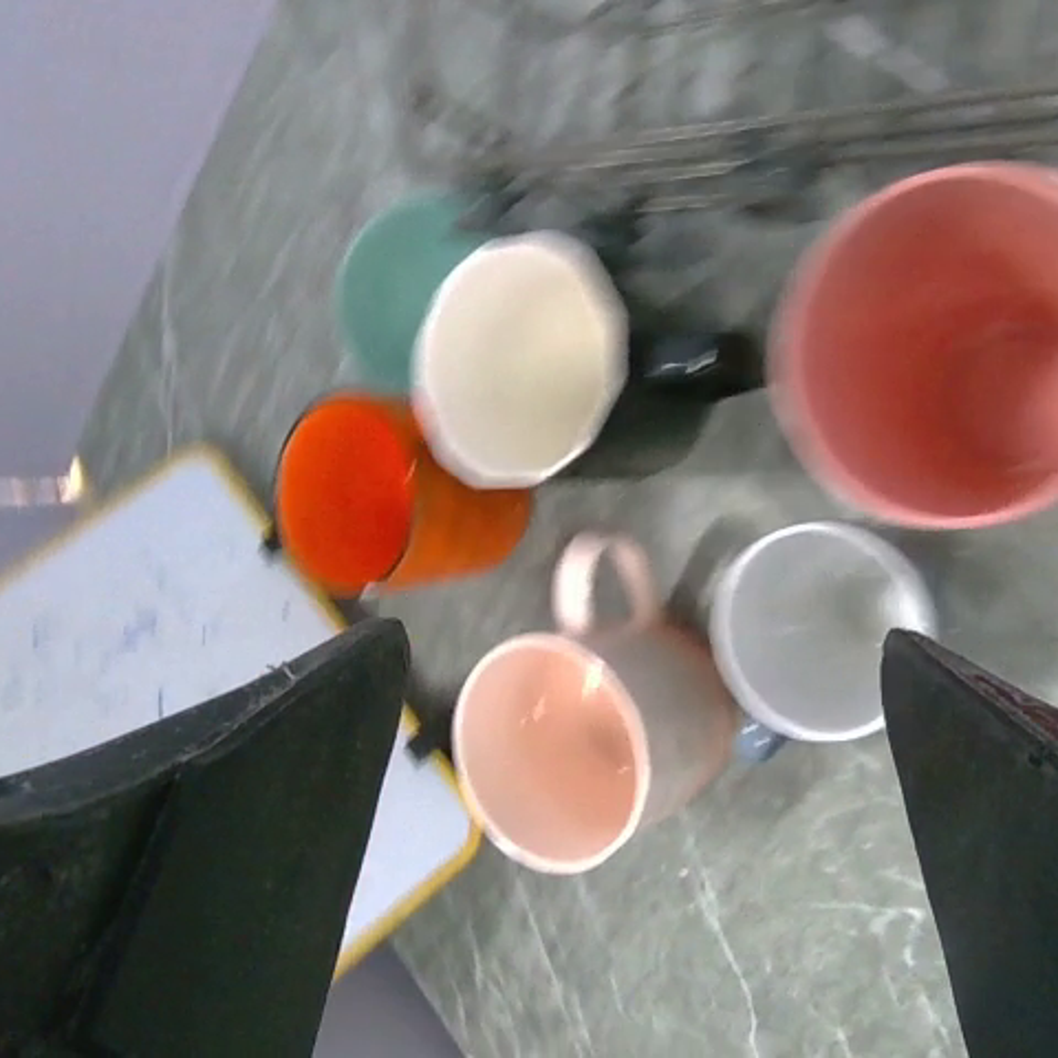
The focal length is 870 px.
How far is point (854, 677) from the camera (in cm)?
32.9
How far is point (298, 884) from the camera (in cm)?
10.6
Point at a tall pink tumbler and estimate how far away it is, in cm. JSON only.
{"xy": [973, 331], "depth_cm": 31.4}
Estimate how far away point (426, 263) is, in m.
0.406
